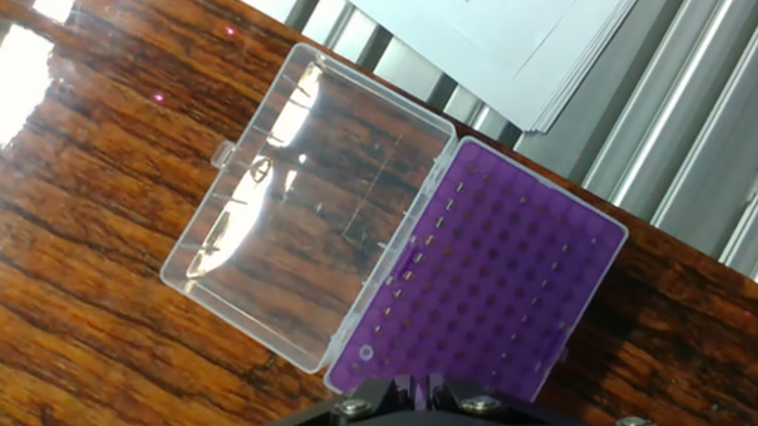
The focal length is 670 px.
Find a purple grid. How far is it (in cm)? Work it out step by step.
Pixel: (481, 298)
Opposite edges: (399, 260), (560, 354)
Apparent span = √((560 - 399)² + (354 - 260)²) = 186 px
Real span ≈ 7.9 cm
Distance from the camera = focal length × real span / apparent span = 670 × 7.9 / 186 = 28.5 cm
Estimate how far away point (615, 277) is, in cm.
33.1
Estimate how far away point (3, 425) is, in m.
0.32
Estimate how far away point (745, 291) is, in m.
0.33
